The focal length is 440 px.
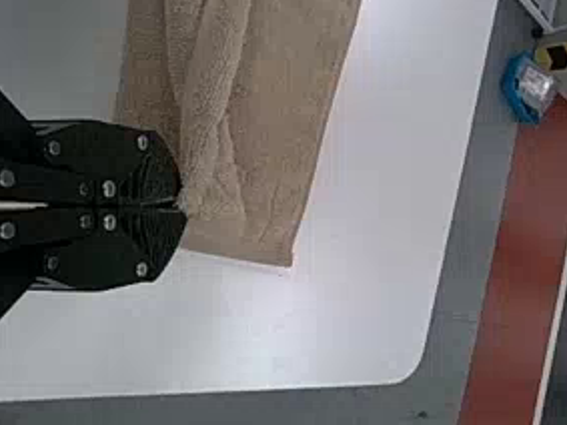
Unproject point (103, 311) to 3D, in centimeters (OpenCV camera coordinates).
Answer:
(-11.4, 6.3, 29.3)

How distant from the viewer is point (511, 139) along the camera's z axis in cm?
200.5

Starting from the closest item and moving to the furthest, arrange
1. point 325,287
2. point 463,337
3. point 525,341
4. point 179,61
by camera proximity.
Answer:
point 179,61 → point 325,287 → point 463,337 → point 525,341

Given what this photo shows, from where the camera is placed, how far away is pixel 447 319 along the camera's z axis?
1.843 m

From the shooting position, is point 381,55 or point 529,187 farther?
point 529,187

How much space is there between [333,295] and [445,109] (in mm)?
241

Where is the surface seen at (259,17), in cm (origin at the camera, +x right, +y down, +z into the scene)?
(-1.7, -14.4, 32.1)

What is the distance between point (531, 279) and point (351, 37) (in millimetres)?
2357

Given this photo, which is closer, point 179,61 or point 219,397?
point 179,61

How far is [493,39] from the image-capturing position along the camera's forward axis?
6.009ft

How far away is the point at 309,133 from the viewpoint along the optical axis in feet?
1.163

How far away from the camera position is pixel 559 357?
8.435 ft

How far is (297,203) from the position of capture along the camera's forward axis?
0.354 meters

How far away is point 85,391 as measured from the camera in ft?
0.959

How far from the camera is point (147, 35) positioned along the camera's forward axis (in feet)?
0.913

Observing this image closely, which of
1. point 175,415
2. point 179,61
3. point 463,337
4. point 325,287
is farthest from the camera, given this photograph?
point 463,337

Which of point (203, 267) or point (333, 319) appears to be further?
point (333, 319)

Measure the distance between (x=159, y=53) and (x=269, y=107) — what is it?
8.9 centimetres

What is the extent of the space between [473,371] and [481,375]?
0.309 feet

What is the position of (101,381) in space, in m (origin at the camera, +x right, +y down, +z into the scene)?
(-0.117, 0.110, 0.297)

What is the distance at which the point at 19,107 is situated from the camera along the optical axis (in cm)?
25.8

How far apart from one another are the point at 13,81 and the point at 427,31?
0.367m

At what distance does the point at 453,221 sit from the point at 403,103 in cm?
151.0
